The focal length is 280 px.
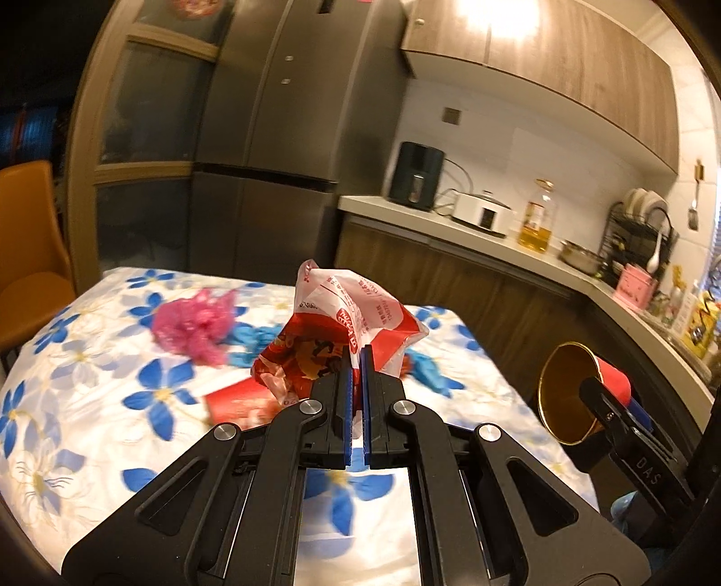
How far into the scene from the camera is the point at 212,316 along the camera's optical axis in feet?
0.930

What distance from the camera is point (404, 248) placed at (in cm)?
94.7

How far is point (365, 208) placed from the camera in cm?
93.2

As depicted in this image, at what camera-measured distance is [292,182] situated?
0.866 m

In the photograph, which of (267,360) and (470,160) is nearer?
(267,360)

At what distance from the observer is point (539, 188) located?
3.292 feet

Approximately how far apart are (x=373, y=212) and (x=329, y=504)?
2.871 feet

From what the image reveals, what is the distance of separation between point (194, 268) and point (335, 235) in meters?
0.730

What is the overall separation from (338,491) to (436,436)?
0.187 metres

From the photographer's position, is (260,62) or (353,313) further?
(260,62)

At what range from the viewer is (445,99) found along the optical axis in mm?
1168

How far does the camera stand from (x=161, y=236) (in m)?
1.044

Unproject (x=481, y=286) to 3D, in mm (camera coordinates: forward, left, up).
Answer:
(893, -431, 4)

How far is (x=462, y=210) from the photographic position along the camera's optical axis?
1.081 meters

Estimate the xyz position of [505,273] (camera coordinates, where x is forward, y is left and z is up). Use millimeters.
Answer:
(852, -510, 48)

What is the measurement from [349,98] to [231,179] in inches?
21.30

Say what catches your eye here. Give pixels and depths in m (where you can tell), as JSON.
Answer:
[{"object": "pink plastic wad", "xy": [193, 325], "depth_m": 0.271}, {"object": "table", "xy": [90, 406]}, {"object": "flat red packet", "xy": [243, 404], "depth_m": 0.197}]

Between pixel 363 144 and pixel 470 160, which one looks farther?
pixel 470 160
